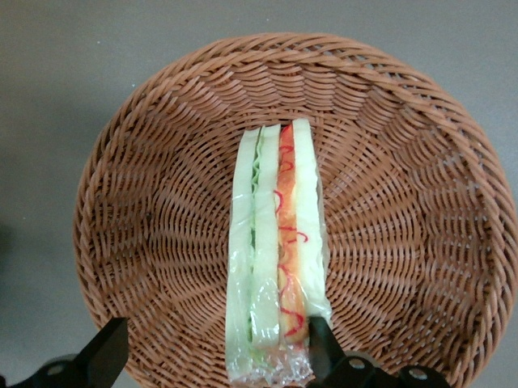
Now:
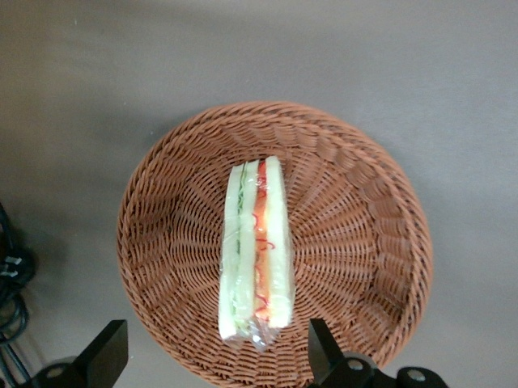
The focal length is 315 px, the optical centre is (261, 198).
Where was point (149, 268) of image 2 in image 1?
[118, 267]
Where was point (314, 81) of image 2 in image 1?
[358, 25]
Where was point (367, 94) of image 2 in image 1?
[429, 46]
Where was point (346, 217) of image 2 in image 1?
[390, 209]
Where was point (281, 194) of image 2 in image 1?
[315, 166]
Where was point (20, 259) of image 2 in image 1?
out of view
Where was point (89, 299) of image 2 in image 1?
[38, 303]
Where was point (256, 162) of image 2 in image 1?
[277, 126]
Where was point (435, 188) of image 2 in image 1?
[506, 178]
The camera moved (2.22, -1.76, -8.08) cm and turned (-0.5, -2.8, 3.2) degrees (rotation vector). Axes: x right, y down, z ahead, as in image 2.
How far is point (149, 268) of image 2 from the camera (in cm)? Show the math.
Match in image 1: (118, 267)
Lens distortion: small
Corrected for the turn = (118, 267) rotated by (0.5, 2.8, -3.2) degrees = (140, 270)
Shift in x = 140 - 149 = -9 px, too small to triangulate
Depth ≈ 33.2 cm
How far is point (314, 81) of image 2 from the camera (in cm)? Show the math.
Match in image 1: (358, 25)
Lens distortion: small
Corrected for the turn = (358, 25) rotated by (0.5, 2.8, -3.2) degrees = (365, 13)
Shift in y = 13 - 81 = -68 px
Pixels from centre = 13 - 198 = -185 px
Depth = (focal length * move down - pixels from centre * move ahead) / shift = (315 * (-1.76) - (-185) * (-8.08)) / (-68) = (-554.4 - 1494.8) / (-68) = -2049.2 / (-68) = 30.1 cm
